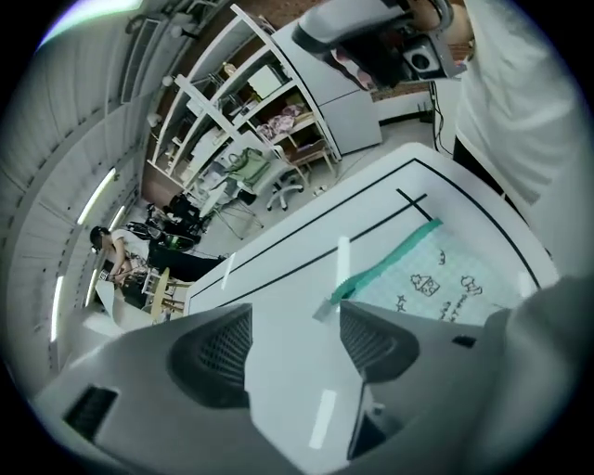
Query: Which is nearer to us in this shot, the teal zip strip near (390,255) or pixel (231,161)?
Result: The nearer to the camera, of the teal zip strip near (390,255) and pixel (231,161), is the teal zip strip near (390,255).
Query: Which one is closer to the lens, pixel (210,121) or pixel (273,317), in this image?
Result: Between pixel (273,317) and pixel (210,121), the nearer to the camera turns out to be pixel (273,317).
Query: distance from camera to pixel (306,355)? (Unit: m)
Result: Pixel (306,355) appears at a camera distance of 0.15 meters.
